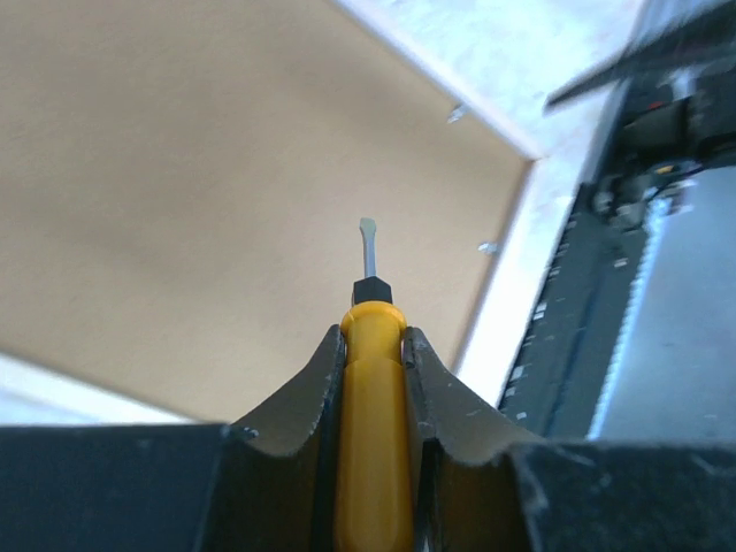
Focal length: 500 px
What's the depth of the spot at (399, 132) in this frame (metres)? About 0.389 m from the camera.
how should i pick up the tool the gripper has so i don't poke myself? by the handle, tip pointing away
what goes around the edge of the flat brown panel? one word frame
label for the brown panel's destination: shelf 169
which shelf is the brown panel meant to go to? shelf 169
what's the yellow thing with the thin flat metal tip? a screwdriver
